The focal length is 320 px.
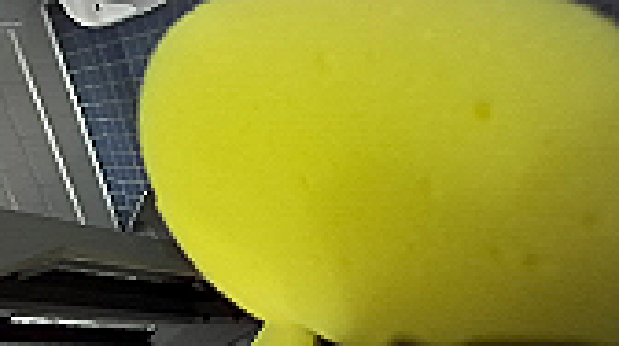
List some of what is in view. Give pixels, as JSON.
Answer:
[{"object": "yellow sponge", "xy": [396, 167]}]

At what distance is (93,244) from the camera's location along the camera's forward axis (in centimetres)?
28.0
